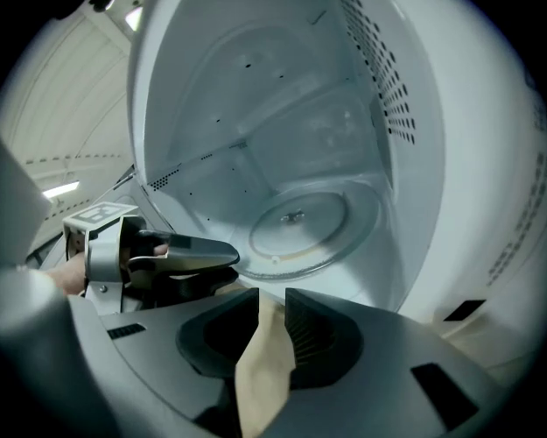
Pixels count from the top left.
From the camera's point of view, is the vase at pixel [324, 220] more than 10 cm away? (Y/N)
Not found
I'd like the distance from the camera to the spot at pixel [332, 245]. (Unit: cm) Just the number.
15
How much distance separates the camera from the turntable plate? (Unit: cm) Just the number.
21
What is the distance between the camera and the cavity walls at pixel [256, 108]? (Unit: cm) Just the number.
20
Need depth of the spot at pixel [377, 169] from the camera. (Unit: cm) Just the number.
20
